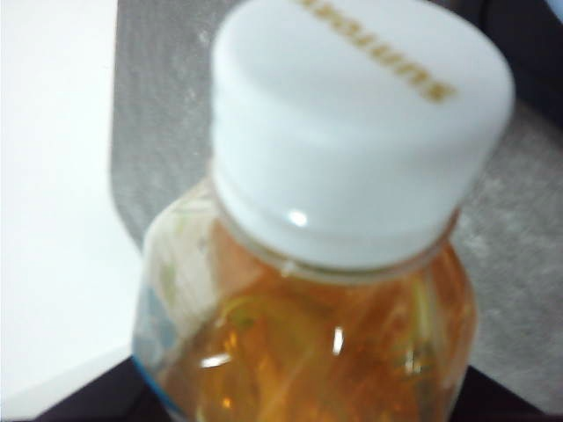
How far does the camera sit from the point at (19,292)?

68.8 cm

quick check: the point at (209,103) or the point at (364,344) closer to cam?

the point at (364,344)

What distance is the point at (27,249) from the camera at?

66.7 cm

Is the gap between the camera and the point at (400,237) smaller than 50 cm? Yes or no?

yes

How far away from the viewer does the point at (351,204) sit?

21.8 cm

Not the pixel distance, the real one: how far is the point at (351,204) from the point at (364,344)?

10.8 cm

